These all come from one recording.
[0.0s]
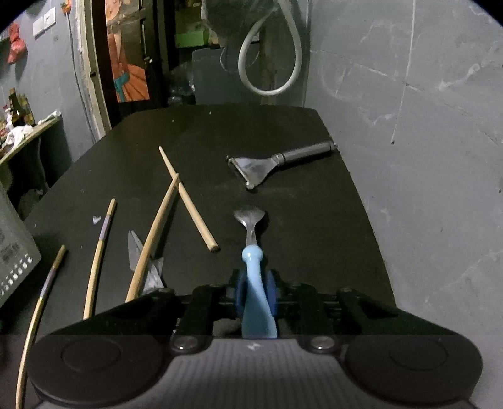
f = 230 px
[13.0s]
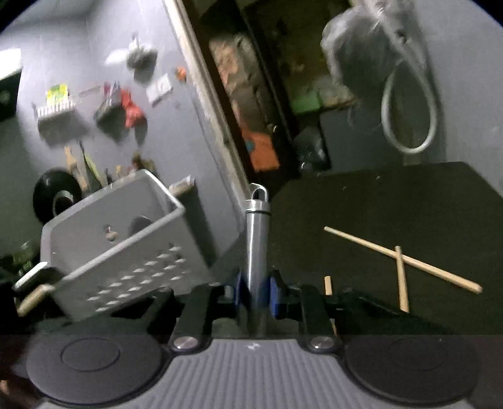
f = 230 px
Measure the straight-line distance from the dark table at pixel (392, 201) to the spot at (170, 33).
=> The vector from the dark table at pixel (392, 201) to the spot at (170, 33) has a length of 111.4 cm.
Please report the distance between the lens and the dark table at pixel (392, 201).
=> The camera sees the dark table at pixel (392, 201) at a depth of 34.1 cm.
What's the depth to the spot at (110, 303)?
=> From the viewpoint of this photo, the spot at (110, 303) is 12.7 cm away.
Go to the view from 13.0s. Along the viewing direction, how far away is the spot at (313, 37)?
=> Relative to the camera, the spot at (313, 37) sits at a depth of 146.9 cm.
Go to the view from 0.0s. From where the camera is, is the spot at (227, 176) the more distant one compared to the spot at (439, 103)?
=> yes
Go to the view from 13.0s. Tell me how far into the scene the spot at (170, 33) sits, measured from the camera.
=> Along the camera's viewing axis, the spot at (170, 33) is 76.4 cm out.
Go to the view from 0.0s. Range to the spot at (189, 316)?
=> The camera depth at the spot at (189, 316) is 7.2 cm.
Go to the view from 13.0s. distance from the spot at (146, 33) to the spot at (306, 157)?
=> Measured in 3D, the distance from the spot at (146, 33) to the spot at (306, 157) is 140.0 cm.
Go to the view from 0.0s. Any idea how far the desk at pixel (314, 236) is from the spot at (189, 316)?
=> The spot at (189, 316) lies at a distance from the desk at pixel (314, 236) of about 16.2 cm.
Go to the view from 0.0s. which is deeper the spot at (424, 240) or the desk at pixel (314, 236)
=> For the spot at (424, 240) versus the desk at pixel (314, 236), the deeper object is the desk at pixel (314, 236).
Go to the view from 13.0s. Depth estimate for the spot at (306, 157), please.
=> The estimated depth of the spot at (306, 157) from the camera is 172.6 cm.
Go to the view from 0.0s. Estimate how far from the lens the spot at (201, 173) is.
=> From where the picture was taken, the spot at (201, 173) is about 28.6 cm away.
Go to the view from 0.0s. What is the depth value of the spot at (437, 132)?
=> The camera sees the spot at (437, 132) at a depth of 12.0 cm.
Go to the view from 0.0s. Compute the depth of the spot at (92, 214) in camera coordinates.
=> The estimated depth of the spot at (92, 214) from the camera is 23.3 cm.
